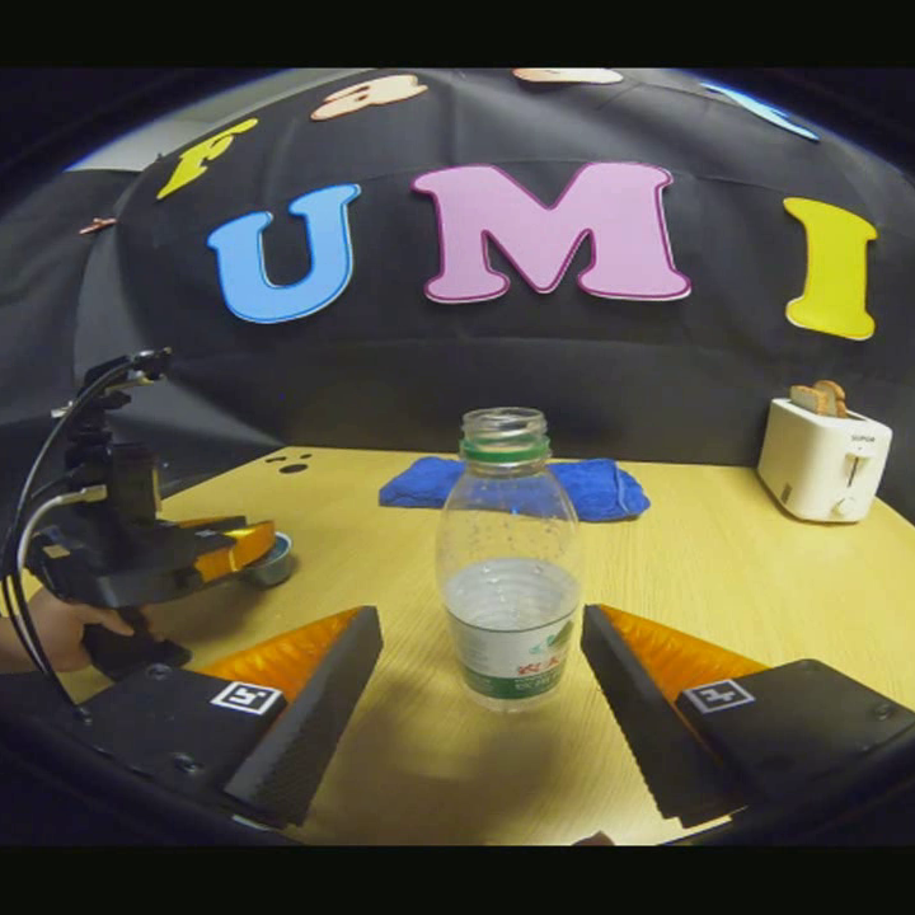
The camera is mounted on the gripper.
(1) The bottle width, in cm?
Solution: 5.9 centimetres
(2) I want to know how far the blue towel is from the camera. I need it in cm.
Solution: 50.9 centimetres
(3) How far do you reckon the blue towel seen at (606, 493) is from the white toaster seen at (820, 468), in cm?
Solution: 28.7 centimetres
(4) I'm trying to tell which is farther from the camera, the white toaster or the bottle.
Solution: The white toaster
